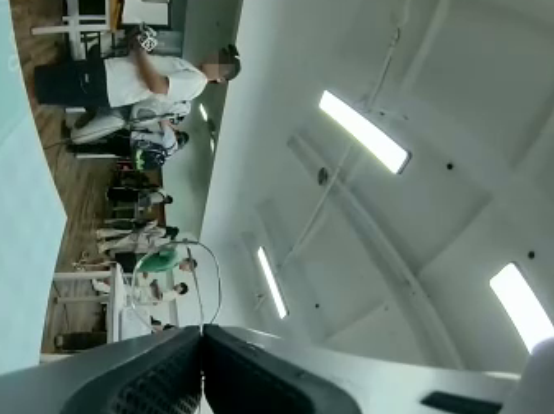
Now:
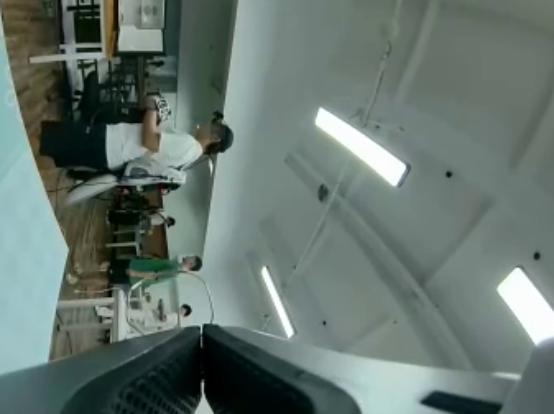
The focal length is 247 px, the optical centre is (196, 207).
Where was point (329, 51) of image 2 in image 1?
[338, 35]
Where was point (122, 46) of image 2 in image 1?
[126, 19]
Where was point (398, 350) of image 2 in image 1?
[388, 337]
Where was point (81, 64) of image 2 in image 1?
[84, 37]
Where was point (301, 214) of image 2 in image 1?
[300, 197]
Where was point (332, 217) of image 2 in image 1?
[331, 202]
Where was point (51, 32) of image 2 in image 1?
[55, 3]
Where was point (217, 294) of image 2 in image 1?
[214, 276]
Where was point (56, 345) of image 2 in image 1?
[53, 317]
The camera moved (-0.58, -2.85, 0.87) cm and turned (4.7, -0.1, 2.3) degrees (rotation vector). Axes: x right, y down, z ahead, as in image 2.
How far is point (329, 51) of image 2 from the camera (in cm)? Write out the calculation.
Match in image 1: (338, 35)
Lens distortion: too large to triangulate
Estimated depth ~ 298.0 cm
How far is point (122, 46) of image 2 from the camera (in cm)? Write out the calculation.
Match in image 1: (126, 19)
Lens distortion: too large to triangulate
Estimated depth ~ 182.3 cm
